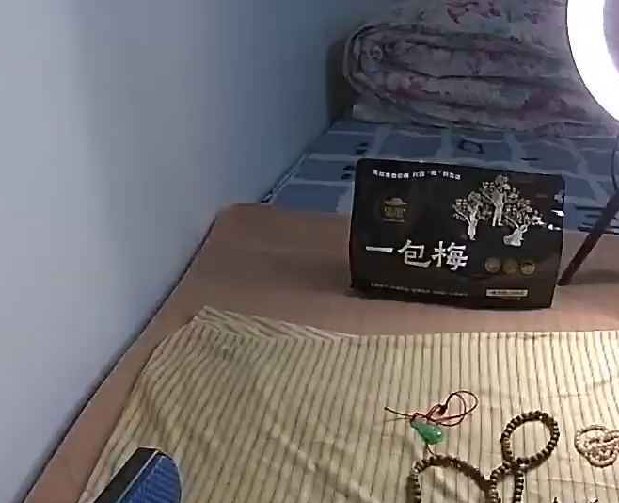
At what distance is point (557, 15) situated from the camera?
1.201 m

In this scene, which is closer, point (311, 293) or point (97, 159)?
point (97, 159)

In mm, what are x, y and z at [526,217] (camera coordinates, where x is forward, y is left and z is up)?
(609, -238, 40)

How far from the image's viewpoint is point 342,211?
92.7 cm

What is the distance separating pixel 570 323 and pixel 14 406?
0.568 meters

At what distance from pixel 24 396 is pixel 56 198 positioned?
0.173 m

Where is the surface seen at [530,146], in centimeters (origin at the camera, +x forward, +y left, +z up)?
(123.2, -49.2, 24.5)

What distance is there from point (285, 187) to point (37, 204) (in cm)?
62.5

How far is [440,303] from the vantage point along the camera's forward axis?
0.645 metres

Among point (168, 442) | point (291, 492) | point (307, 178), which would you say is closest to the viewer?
point (291, 492)

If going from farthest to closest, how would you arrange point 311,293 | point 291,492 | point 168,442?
point 311,293, point 168,442, point 291,492

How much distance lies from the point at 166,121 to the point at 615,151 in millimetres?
1034

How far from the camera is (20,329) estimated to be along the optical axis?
17.54 inches

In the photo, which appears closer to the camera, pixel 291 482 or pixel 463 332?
pixel 291 482

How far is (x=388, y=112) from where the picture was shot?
1378 millimetres

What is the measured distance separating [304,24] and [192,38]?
1.695 feet

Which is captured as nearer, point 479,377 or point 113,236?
point 479,377

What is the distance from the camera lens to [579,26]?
0.481m

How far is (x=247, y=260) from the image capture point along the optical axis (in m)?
0.752

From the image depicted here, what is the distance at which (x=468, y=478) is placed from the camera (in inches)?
16.28

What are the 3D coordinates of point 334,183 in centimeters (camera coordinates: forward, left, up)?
(104.8, -4.4, 12.4)

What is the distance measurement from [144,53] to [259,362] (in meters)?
0.355

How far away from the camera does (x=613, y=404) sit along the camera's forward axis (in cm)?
46.7
